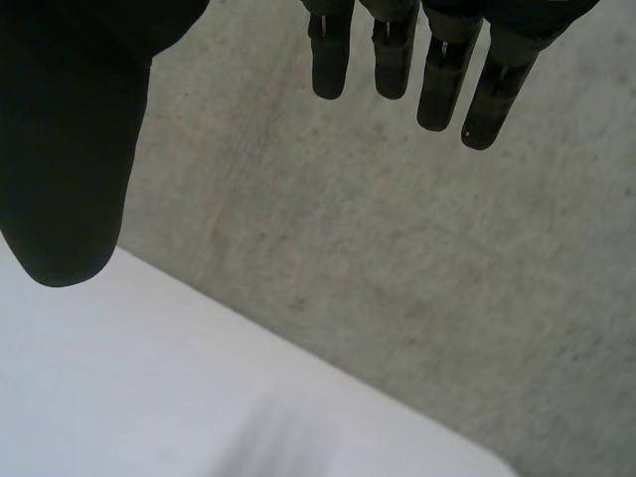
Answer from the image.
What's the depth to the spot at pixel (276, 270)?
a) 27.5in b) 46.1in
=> a
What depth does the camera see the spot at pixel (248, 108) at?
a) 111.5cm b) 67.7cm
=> b
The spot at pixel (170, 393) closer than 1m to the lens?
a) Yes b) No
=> a
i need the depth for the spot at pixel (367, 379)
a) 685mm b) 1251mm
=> a
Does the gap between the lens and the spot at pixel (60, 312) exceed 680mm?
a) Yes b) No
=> b
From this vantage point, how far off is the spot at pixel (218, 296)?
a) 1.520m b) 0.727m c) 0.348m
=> b
